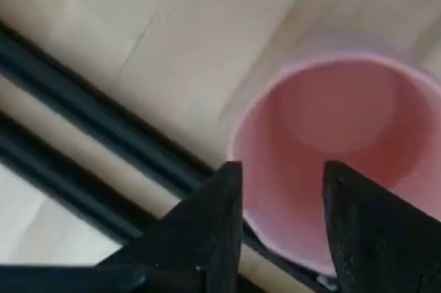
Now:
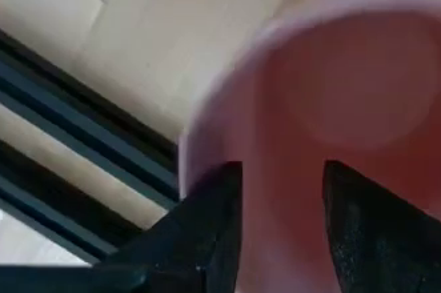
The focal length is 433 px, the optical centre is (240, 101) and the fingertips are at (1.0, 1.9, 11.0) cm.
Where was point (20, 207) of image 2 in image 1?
[60, 192]
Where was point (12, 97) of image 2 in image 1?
[62, 106]
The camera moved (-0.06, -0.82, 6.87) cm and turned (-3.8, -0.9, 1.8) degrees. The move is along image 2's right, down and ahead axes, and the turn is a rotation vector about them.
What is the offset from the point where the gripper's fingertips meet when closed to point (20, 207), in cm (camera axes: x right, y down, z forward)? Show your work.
Match in image 1: (60, 192)
Lens distortion: small
With the camera's turn undone = (60, 192) rotated by (3.8, 0.9, -1.8) degrees = (72, 167)
Disparity in x = 72 − 20 = 52 px
Pixels from centre = 72 − 240 = -168 px
Depth = (focal length × move right − pixels from centre × move ahead) / disparity = (433 × (-0.06) − (-168) × 6.87) / 52 = (-25.98 − (-1154.16)) / 52 = 1128.18 / 52 = 21.7 cm
Right of the camera = (x − centre x) × depth / focal length = (20 − 240) × 21.7 / 433 = -11.0 cm
Down from the camera = (y − centre y) × depth / focal length = (207 − 101) × 21.7 / 433 = 5.3 cm
Offset = (right, down, depth) − fingertips = (-11.0, 5.3, 21.7) − (1.0, 1.9, 11.0) = (-12.0, 3.4, 10.7) cm
Between the fingers? no
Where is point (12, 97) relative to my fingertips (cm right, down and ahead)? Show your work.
Match in image 1: (62, 106)
Lens distortion: small
With the camera's turn undone = (62, 106) rotated by (3.8, 0.9, -1.8) degrees = (70, 83)
Disparity in x = 70 − 12 = 58 px
Pixels from centre = 70 − 240 = -170 px
Depth = (focal length × move right − pixels from centre × move ahead) / disparity = (433 × (-0.06) − (-170) × 6.87) / 58 = (-25.98 − (-1167.9)) / 58 = 1141.92 / 58 = 19.7 cm
Right of the camera = (x − centre x) × depth / focal length = (12 − 240) × 19.7 / 433 = -10.4 cm
Down from the camera = (y − centre y) × depth / focal length = (97 − 101) × 19.7 / 433 = -0.2 cm
Offset = (right, down, depth) − fingertips = (-10.4, -0.2, 19.7) − (1.0, 1.9, 11.0) = (-11.4, -2.1, 8.7) cm
Between the fingers? no
